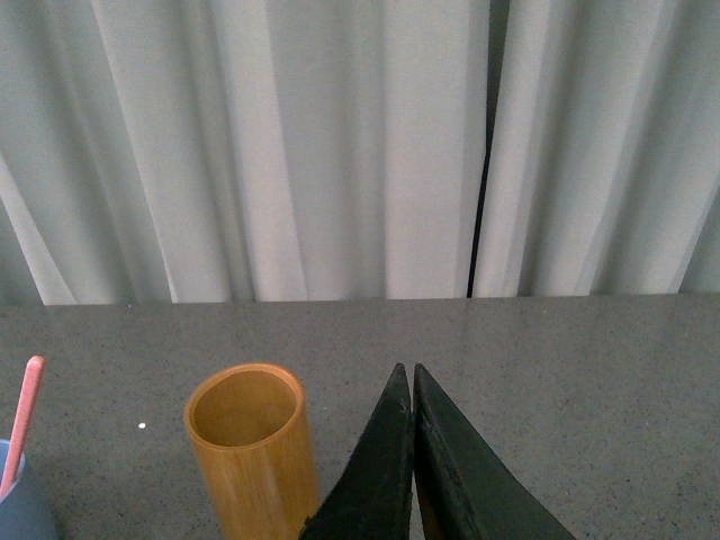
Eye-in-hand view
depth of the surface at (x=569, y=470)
0.402 meters
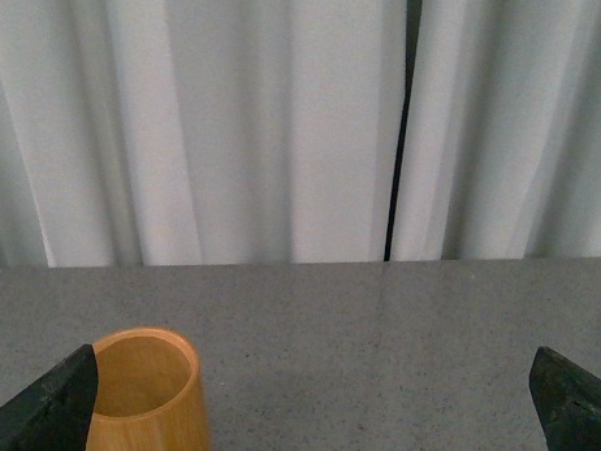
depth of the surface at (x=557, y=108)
0.597 meters
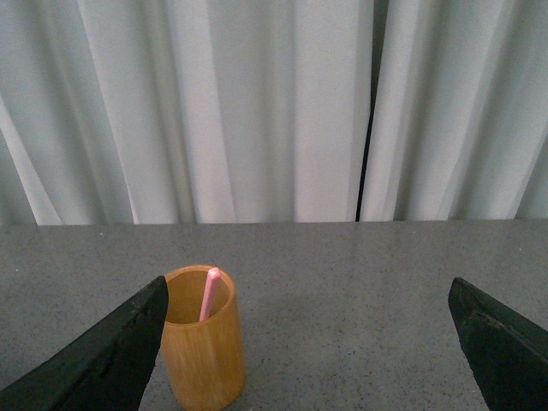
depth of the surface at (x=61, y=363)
0.066 meters
